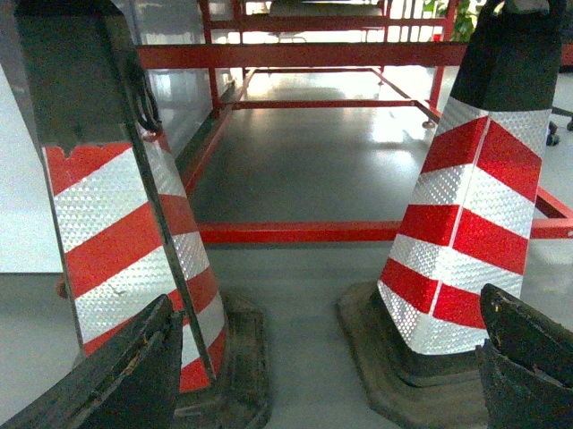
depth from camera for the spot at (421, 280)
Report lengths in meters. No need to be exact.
0.59 m.

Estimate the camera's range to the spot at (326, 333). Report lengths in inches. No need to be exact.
31 in.

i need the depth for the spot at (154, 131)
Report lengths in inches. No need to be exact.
17 in.

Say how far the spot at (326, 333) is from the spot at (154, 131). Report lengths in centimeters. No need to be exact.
54 cm.

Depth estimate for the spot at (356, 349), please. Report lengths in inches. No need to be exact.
28 in.

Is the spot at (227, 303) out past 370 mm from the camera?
Yes.

